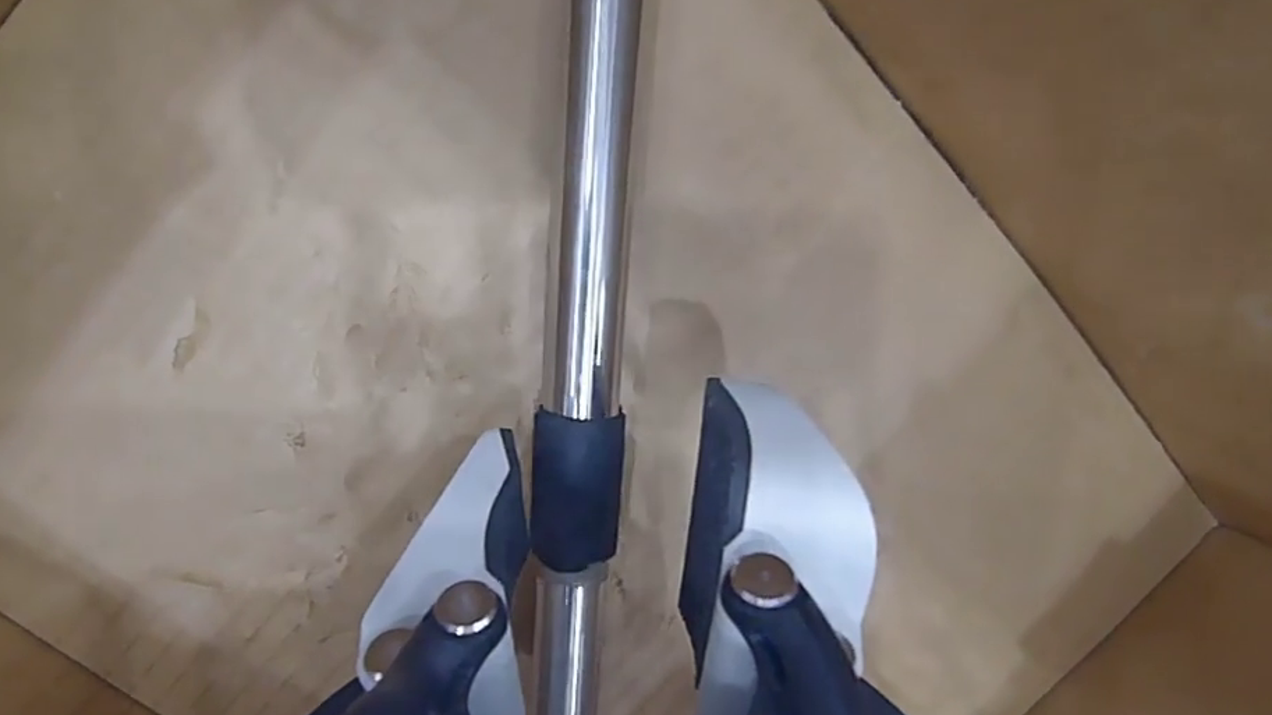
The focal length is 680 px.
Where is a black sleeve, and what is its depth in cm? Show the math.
Pixel: (577, 489)
Opposite edges: (570, 572), (580, 419)
Size in pixels = sqrt((580 - 570)^2 + (572 - 419)^2) = 153 px
True size ≈ 3.4 cm
Distance from the camera = focal length * true size / size in pixels = 680 * 3.4 / 153 = 15.1 cm
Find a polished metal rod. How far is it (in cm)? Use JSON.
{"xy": [599, 128], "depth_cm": 13.1}
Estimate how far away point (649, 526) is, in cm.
16.8
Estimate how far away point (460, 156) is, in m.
0.14
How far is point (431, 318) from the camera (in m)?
0.15
